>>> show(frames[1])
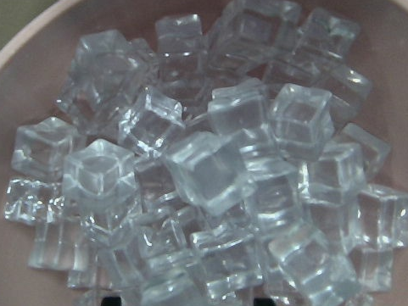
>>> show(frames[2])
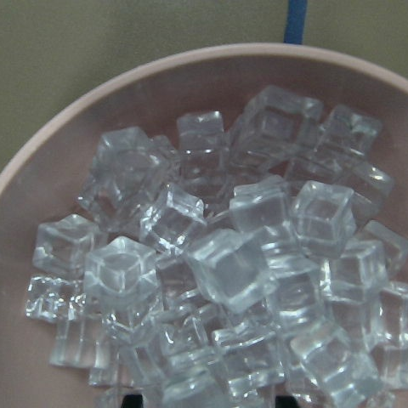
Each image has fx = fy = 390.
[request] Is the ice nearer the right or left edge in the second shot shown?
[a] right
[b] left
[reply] b
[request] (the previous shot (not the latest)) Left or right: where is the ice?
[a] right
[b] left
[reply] b
